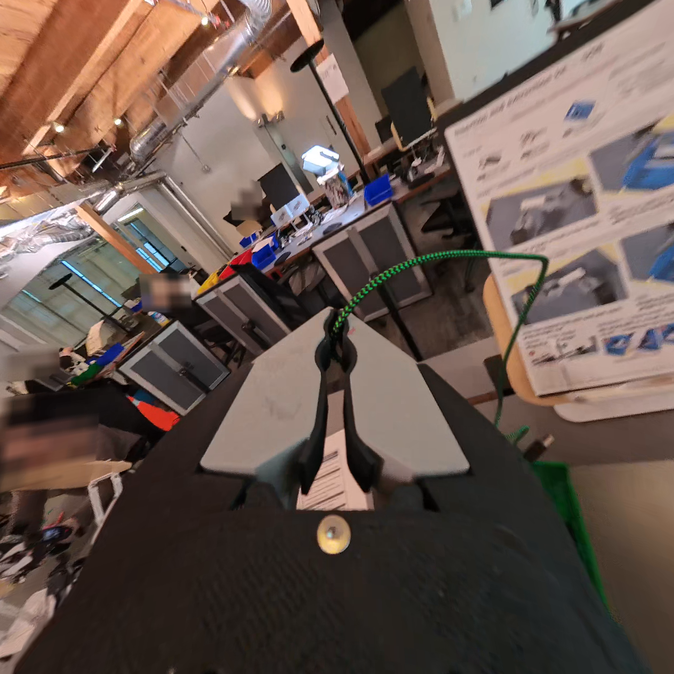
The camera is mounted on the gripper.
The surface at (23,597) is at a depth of 96.7 centimetres.
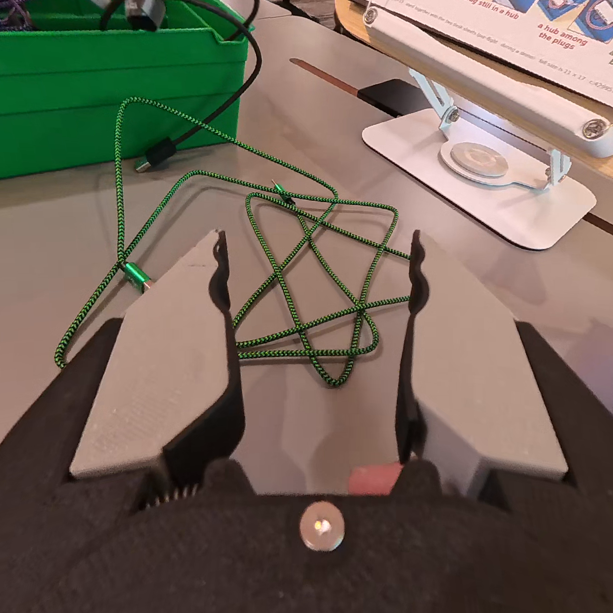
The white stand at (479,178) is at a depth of 36.4 centimetres.
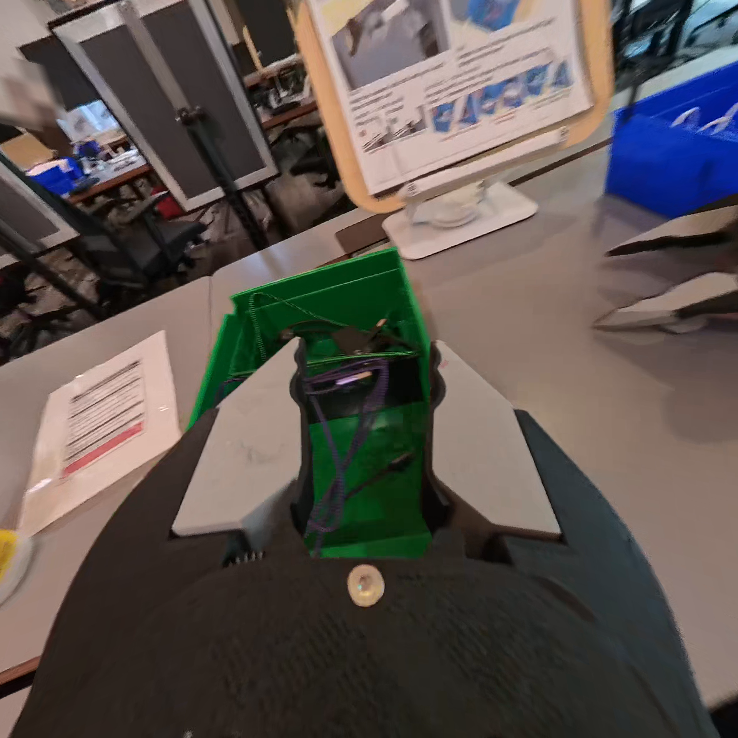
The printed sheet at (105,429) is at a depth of 44.6 centimetres.
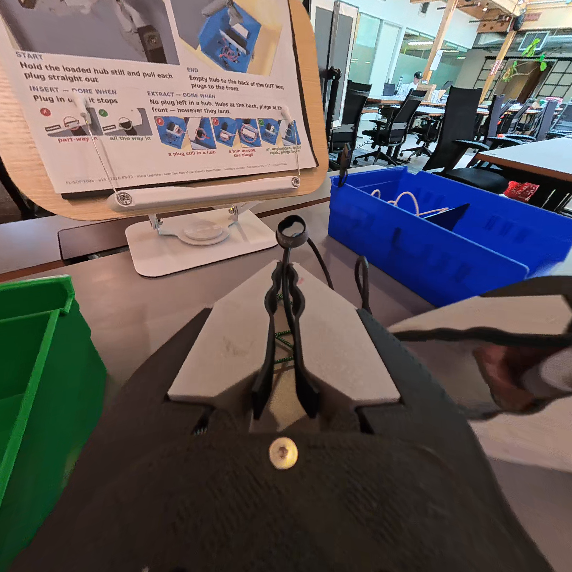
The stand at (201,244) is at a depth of 38.1 centimetres.
